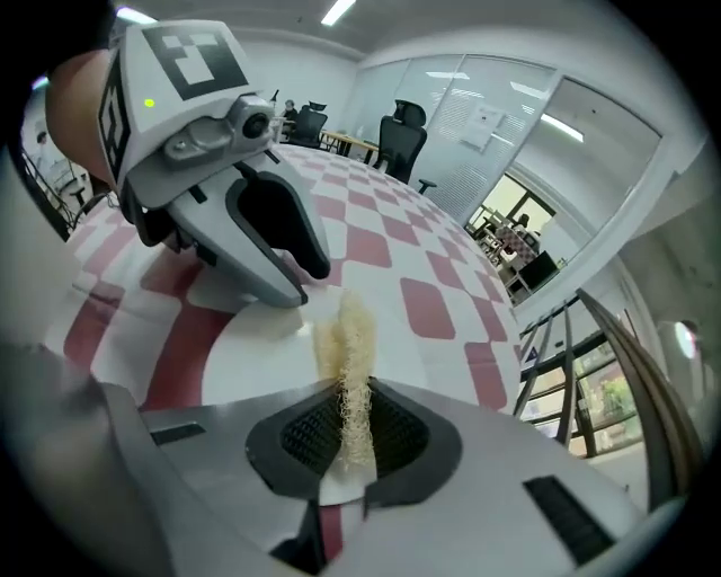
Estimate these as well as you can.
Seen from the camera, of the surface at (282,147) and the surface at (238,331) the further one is the surface at (282,147).
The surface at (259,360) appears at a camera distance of 99 mm.
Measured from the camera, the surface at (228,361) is 89 mm away.
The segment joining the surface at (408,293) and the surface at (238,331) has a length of 176 mm.
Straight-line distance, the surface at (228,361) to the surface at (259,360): 21 mm.
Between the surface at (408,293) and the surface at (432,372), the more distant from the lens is the surface at (408,293).
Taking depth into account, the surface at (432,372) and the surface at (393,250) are 174 mm apart.
